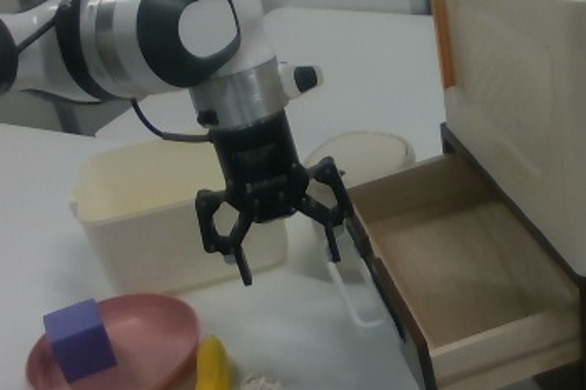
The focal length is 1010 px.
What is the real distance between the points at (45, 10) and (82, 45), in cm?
5.6
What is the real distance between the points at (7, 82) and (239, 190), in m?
0.24
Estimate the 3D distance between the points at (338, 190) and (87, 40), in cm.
27.8
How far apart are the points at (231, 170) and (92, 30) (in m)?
0.19
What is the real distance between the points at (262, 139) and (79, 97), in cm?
16.5
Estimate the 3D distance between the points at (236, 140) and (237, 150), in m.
0.01
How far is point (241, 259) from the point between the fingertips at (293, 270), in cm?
5.5
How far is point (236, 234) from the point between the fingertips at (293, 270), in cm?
7.3
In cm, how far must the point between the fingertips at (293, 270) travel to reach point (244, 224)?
7.6
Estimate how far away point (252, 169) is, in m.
0.95
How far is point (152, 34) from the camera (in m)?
0.81
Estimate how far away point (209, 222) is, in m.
0.99
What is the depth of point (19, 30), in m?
0.83
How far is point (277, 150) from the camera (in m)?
0.95
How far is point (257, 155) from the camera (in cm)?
94.3
